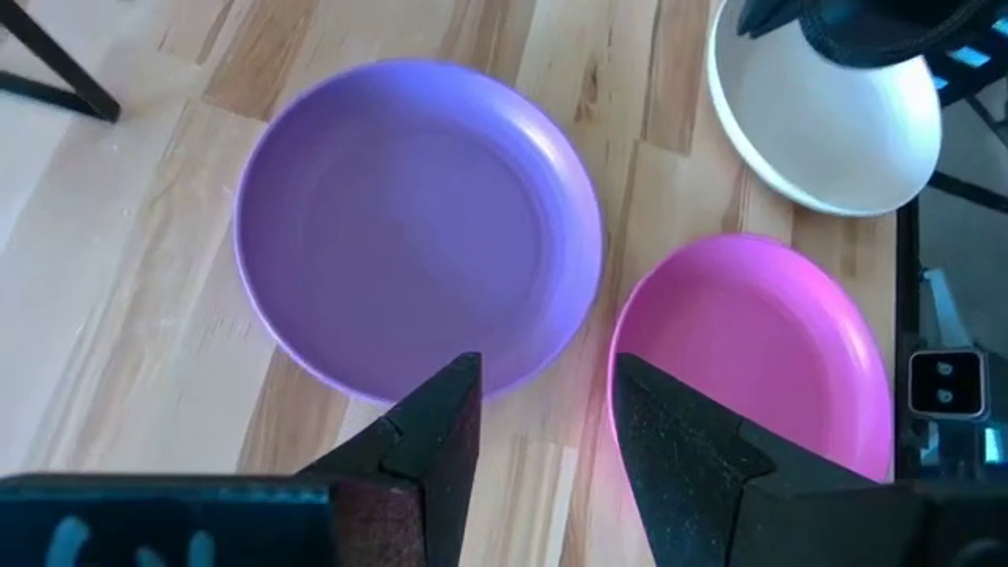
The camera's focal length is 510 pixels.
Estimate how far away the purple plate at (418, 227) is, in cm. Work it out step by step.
Real size ≈ 19.6 cm
Edge pixels: (237, 240), (598, 217)
Size in the image = √((598 - 237)² + (240 - 217)²) = 362 px
Distance from the camera = focal length · real size / size in the image = 510 · 19.6 / 362 = 27.6 cm
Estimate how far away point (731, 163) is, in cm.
37.0
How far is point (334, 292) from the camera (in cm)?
27.7
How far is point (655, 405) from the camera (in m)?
0.08
